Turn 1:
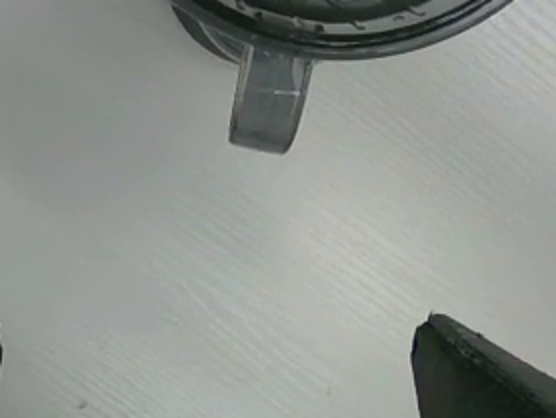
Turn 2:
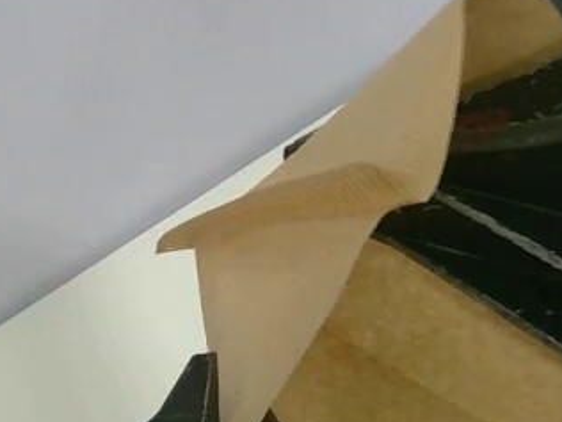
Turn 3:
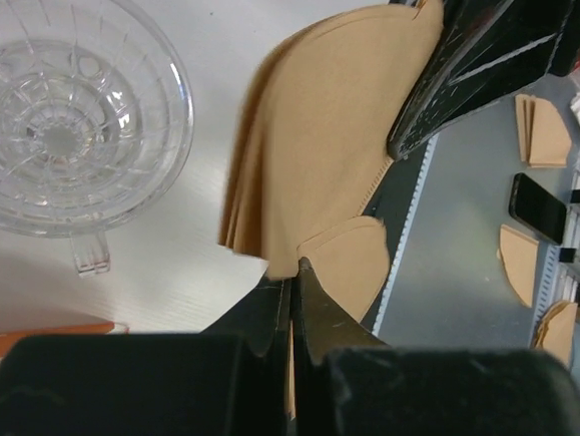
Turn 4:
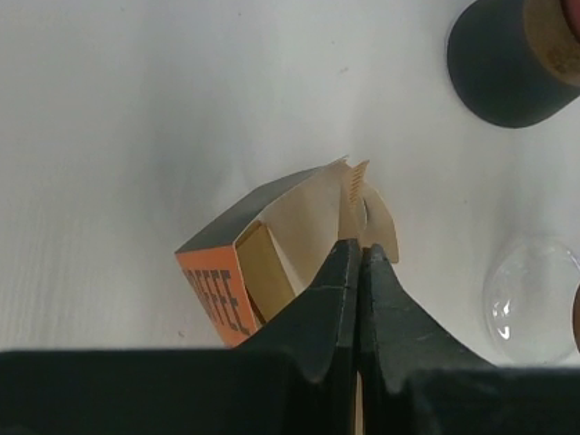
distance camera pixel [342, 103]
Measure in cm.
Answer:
32.6 cm.
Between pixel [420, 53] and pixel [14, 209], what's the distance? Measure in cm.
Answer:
24.9 cm.
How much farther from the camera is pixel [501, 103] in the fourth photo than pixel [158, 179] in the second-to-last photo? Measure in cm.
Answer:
14.4 cm.
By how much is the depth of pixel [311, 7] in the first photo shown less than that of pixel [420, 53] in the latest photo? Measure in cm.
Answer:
16.9 cm.
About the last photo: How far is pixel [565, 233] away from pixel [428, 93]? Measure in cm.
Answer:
13.5 cm.
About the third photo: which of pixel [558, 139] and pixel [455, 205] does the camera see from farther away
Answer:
Pixel [558, 139].
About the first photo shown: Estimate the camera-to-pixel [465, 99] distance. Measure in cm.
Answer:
36.7 cm.
